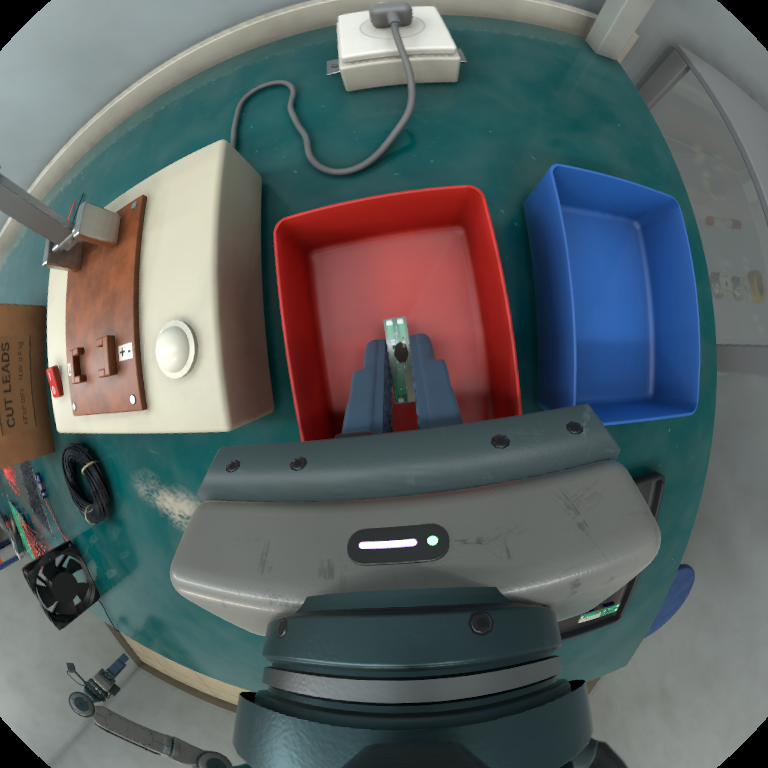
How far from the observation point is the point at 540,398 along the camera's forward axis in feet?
0.554

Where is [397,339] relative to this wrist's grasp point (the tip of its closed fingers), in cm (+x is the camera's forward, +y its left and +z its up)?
(-0.6, 0.2, 0.6)

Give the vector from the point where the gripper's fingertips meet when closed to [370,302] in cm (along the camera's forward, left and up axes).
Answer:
(1.7, 1.7, 3.2)

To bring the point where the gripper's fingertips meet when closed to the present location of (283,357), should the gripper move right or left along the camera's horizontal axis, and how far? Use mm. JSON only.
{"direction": "left", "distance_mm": 73}

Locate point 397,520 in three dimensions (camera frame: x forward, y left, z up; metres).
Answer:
(0.056, -0.003, -0.027)

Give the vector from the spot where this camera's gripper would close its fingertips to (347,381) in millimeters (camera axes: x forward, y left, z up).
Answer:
(23, 31, -15)

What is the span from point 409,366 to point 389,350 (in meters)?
0.013

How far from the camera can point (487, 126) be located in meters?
0.159

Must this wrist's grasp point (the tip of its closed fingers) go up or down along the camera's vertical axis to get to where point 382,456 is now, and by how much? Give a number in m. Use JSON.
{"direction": "down", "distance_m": 0.034}

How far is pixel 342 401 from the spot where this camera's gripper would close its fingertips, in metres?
0.050

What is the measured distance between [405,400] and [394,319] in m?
0.042

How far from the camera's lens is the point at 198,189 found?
12.4 centimetres

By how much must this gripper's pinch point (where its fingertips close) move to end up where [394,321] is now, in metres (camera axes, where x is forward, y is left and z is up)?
(-0.007, 0.003, 0.016)

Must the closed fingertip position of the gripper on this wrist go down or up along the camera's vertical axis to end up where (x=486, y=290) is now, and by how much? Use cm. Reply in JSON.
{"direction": "up", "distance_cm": 3.4}

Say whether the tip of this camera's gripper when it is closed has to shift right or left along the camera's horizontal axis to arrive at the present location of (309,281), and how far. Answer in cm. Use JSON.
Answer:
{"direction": "left", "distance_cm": 5.5}

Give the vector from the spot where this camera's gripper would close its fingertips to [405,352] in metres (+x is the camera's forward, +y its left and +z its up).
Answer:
(-0.006, -0.003, 0.000)

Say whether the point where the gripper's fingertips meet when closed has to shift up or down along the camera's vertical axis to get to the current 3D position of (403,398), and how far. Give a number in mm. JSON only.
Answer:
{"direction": "down", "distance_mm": 24}

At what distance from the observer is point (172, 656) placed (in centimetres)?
26.4

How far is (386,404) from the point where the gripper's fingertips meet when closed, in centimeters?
5.2
